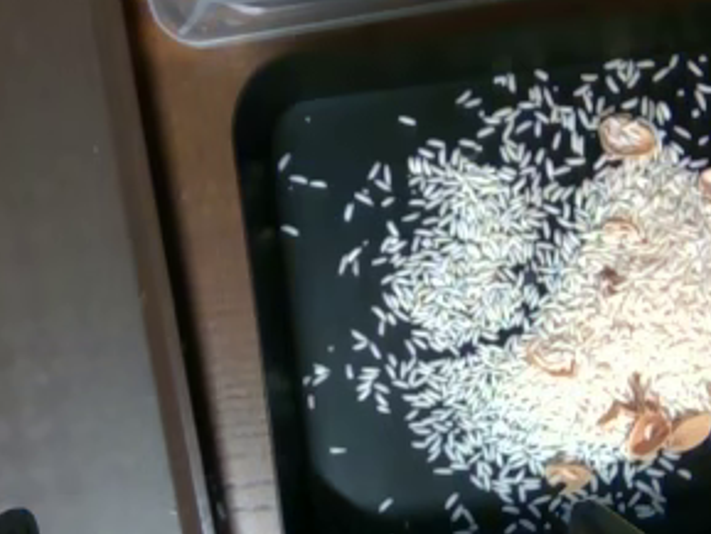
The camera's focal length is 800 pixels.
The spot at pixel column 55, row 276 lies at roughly 28.6cm from the camera.
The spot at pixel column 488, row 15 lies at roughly 28.8cm from the camera.
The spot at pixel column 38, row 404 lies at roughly 28.7cm from the camera.
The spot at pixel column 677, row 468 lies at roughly 29.8cm from the camera.
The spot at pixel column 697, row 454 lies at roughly 29.8cm from the camera.
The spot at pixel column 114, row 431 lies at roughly 28.9cm from the camera.
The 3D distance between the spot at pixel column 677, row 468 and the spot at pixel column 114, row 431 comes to 20.7cm.
